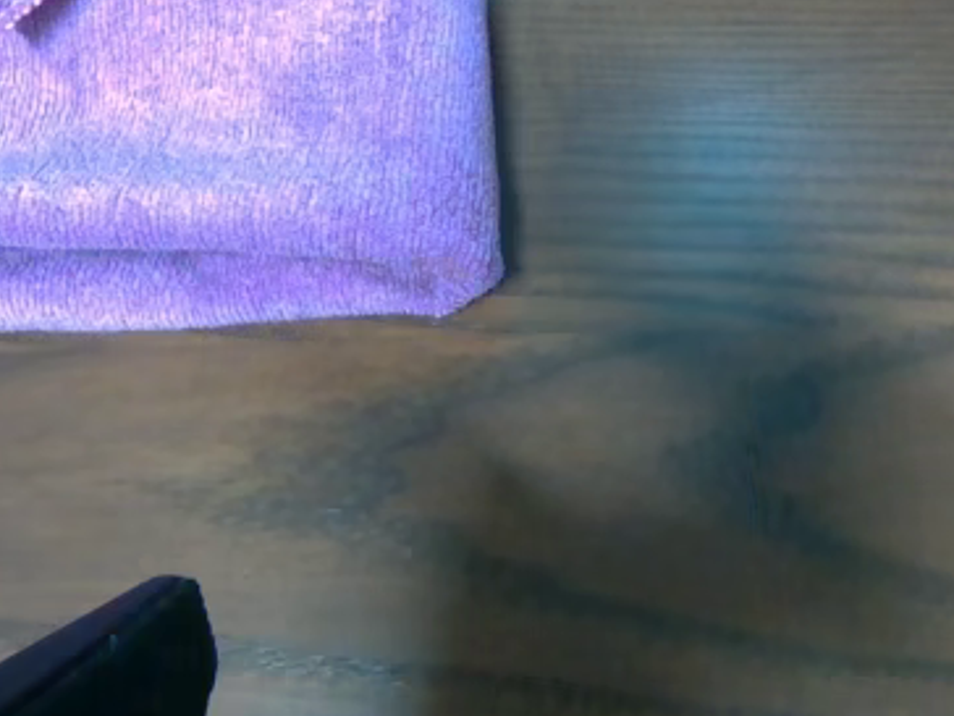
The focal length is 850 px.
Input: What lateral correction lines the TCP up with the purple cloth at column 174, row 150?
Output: Left: 0.095 meters.
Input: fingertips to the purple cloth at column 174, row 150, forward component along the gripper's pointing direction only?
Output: ~0.122 meters.
